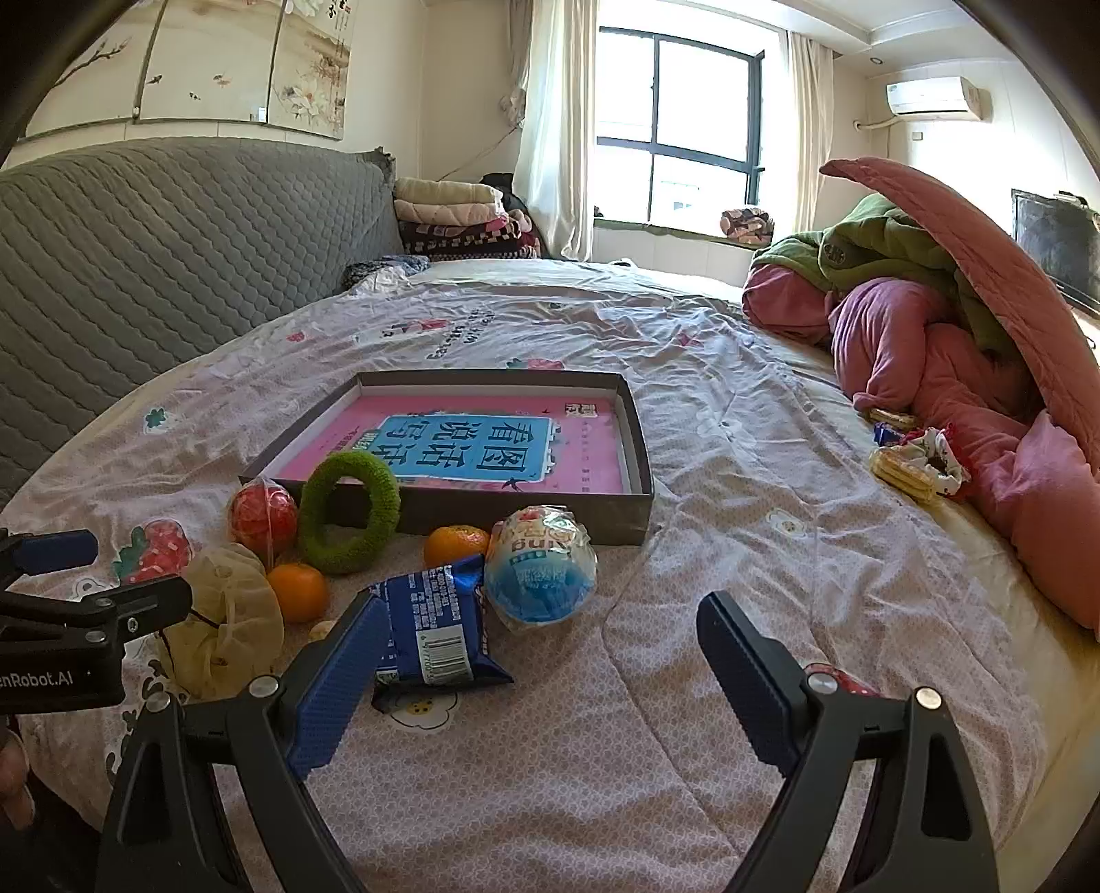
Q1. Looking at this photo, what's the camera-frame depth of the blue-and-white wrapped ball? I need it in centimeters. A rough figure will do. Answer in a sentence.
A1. By my estimate, the blue-and-white wrapped ball is 18 cm from the camera.

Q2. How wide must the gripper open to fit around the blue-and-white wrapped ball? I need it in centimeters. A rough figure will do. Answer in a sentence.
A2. The breadth of the blue-and-white wrapped ball is about 5 cm.

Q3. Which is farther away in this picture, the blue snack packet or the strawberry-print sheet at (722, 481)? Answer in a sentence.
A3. Of the two, the blue snack packet and the strawberry-print sheet, the farther is the strawberry-print sheet.

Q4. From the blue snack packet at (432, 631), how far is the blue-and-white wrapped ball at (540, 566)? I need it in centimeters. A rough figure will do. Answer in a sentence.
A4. The distance of the blue snack packet from the blue-and-white wrapped ball is about 6 cm.

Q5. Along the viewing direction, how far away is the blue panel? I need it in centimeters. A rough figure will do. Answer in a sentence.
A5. Measured from the camera, the blue panel is 35 cm away.

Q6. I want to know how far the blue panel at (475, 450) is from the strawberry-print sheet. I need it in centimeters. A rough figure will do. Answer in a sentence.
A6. The blue panel and the strawberry-print sheet are 20 cm apart.

